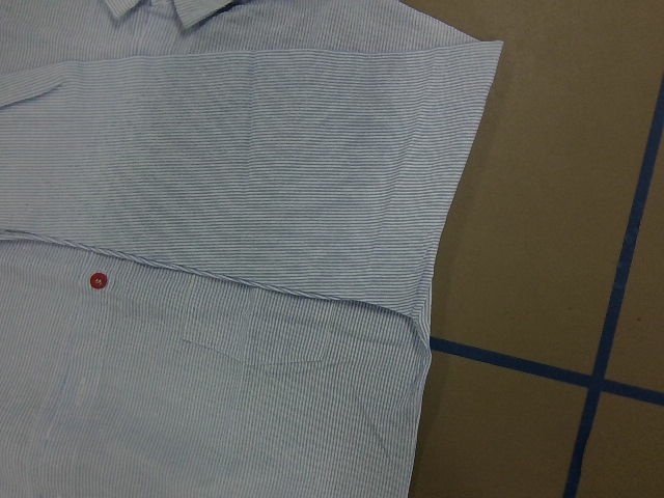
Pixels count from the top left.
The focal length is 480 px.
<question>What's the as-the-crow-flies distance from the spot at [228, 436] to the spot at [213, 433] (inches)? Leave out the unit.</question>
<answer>0.5</answer>
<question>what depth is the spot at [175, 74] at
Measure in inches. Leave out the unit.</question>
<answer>15.0</answer>
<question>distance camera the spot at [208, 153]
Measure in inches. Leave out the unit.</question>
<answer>14.9</answer>
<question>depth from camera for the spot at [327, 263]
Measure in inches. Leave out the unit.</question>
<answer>14.7</answer>
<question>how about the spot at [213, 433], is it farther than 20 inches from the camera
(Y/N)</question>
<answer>N.</answer>
